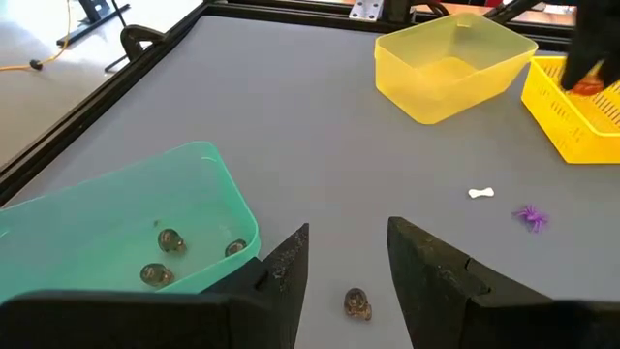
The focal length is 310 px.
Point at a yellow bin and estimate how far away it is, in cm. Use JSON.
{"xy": [450, 61], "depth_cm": 49.2}
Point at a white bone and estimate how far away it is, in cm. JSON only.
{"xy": [487, 192], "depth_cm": 32.5}
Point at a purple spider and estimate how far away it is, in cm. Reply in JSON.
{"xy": [535, 218], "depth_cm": 30.5}
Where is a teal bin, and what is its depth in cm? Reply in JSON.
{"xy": [80, 233], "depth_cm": 28.1}
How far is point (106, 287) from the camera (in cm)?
26.5
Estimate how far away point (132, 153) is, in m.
0.37
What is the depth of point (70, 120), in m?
0.39
